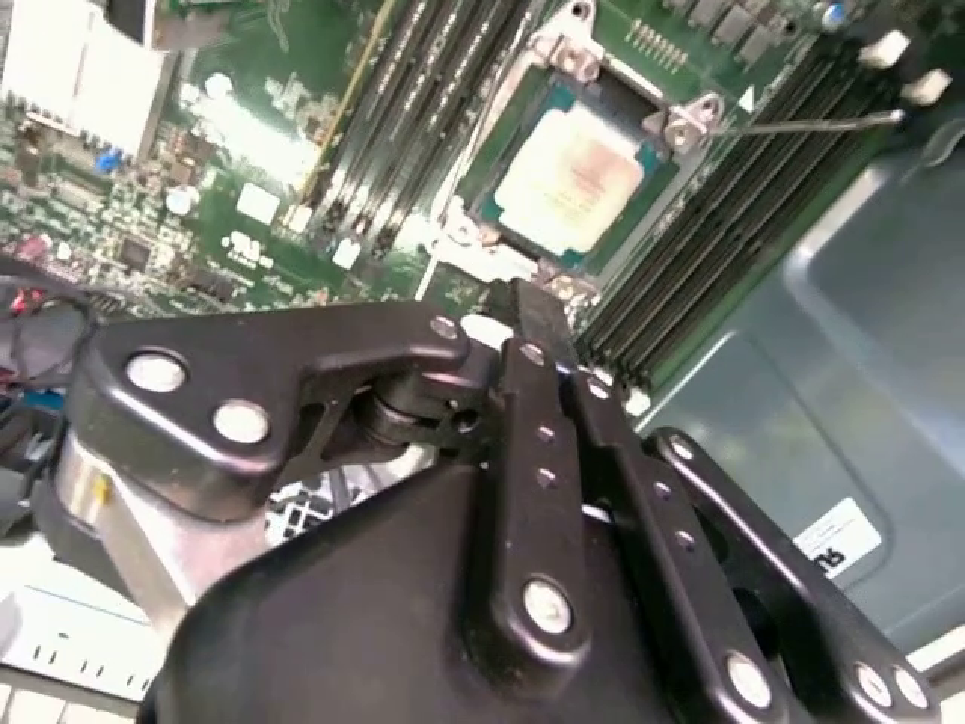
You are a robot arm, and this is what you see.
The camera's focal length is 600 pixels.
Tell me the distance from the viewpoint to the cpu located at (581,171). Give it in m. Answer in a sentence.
From where the picture was taken, the cpu located at (581,171) is about 0.211 m away.

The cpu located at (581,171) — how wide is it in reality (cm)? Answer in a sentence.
The true width of the cpu located at (581,171) is 4.4 cm.

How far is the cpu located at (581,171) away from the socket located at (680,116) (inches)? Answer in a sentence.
Measured in 3D, the distance from the cpu located at (581,171) to the socket located at (680,116) is 1.5 in.

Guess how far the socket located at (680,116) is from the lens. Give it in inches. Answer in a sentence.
The distance from the camera to the socket located at (680,116) is 8.1 in.

